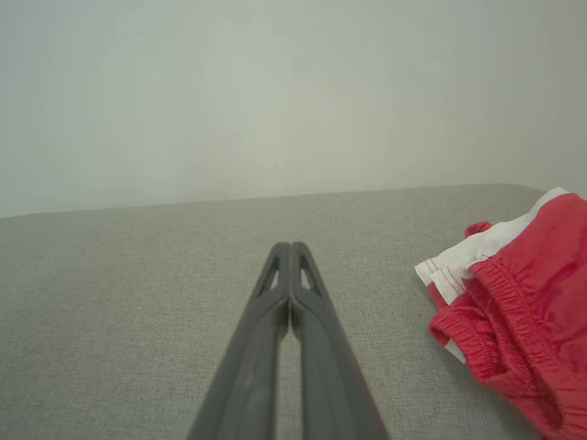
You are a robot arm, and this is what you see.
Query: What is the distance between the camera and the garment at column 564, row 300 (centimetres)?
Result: 17.4 centimetres
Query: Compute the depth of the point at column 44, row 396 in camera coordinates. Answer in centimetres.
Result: 21.5 centimetres
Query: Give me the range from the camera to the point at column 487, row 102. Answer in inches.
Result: 20.1 inches
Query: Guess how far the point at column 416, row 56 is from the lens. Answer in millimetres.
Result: 485 millimetres
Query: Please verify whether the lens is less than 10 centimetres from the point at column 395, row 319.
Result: no
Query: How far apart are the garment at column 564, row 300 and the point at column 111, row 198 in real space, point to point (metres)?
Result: 0.756 metres
